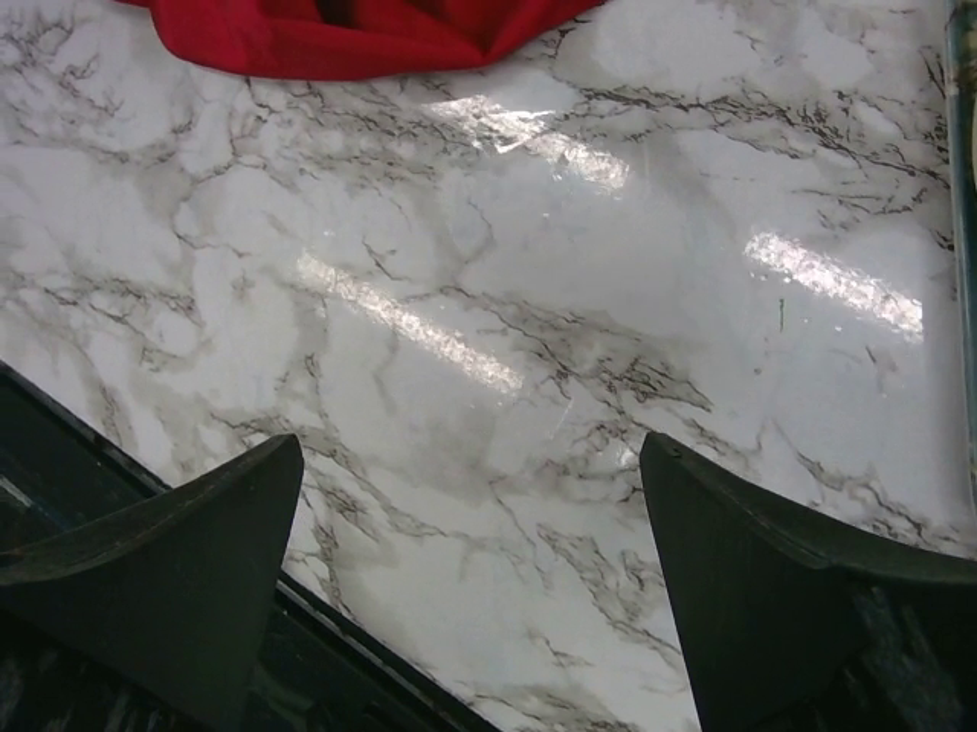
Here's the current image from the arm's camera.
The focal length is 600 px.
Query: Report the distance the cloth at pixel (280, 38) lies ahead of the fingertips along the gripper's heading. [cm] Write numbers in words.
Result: twenty centimetres
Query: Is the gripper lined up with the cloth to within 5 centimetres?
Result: no
